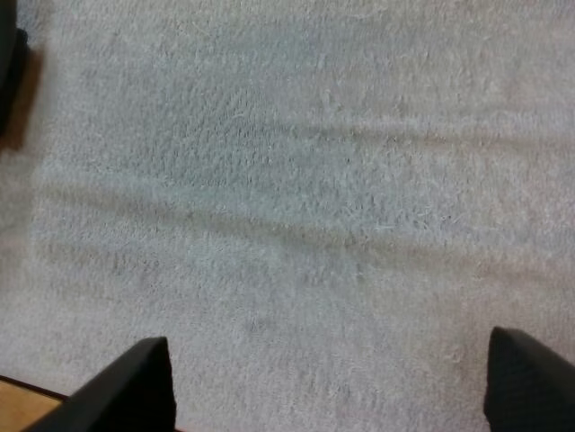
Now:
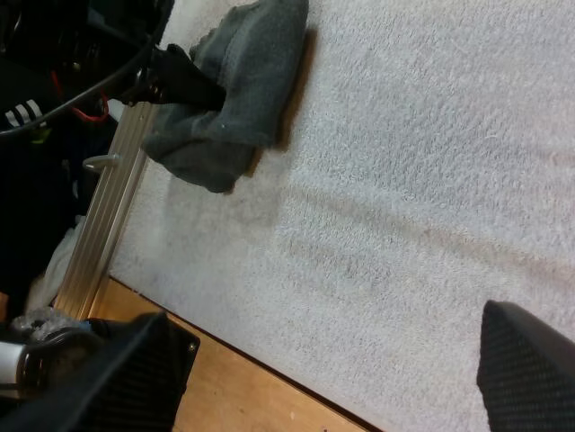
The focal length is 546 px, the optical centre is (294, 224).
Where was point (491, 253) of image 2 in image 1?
[249, 227]
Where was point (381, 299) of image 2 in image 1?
[152, 291]
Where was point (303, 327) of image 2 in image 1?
[72, 337]
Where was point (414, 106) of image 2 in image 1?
[165, 90]
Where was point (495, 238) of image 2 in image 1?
[250, 213]
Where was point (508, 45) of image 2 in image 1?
[245, 27]
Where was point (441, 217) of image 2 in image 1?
[202, 199]
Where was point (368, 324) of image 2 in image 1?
[142, 320]
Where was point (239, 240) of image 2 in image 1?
out of view
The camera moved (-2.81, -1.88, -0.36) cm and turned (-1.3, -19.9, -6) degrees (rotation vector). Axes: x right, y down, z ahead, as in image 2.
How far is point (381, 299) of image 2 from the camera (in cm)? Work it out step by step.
Match in image 1: (152, 291)
Lens distortion: small
Corrected for the turn = (152, 291) rotated by (1.3, 19.9, 6) degrees = (339, 272)
Parallax in x = 339 - 381 = -42 px
Pixels from centre = 339 - 294 = 45 px
Depth = (focal length · move right - pixels from centre · move ahead) / parallax = (546 · (-2.81) - 45 · (-0.36)) / (-42) = (-1534.26 - (-16.2)) / (-42) = -1518.06 / (-42) = 36.1 cm
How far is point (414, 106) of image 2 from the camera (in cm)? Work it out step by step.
Match in image 1: (165, 90)
Lens distortion: small
Corrected for the turn = (165, 90) rotated by (1.3, 19.9, 6) degrees = (372, 76)
Parallax in x = 372 - 414 = -42 px
Pixels from centre = 372 - 294 = 78 px
Depth = (focal length · move right - pixels from centre · move ahead) / parallax = (546 · (-2.81) - 78 · (-0.36)) / (-42) = (-1534.26 - (-28.08)) / (-42) = -1506.18 / (-42) = 35.9 cm
